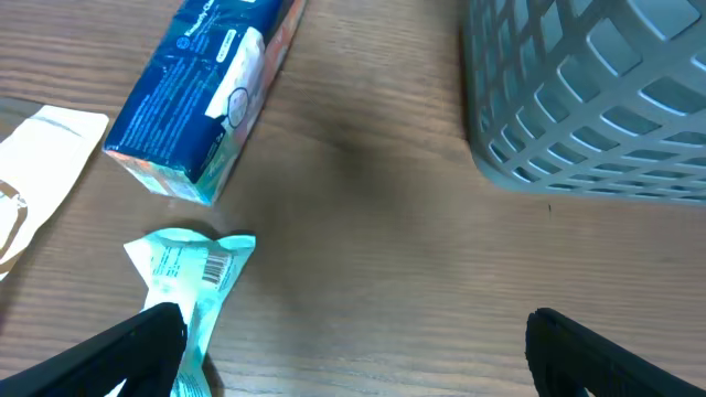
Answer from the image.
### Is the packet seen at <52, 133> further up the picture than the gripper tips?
yes

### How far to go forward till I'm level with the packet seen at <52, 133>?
about 178 millimetres

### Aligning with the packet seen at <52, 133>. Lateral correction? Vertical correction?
left by 217 millimetres, up by 3 millimetres

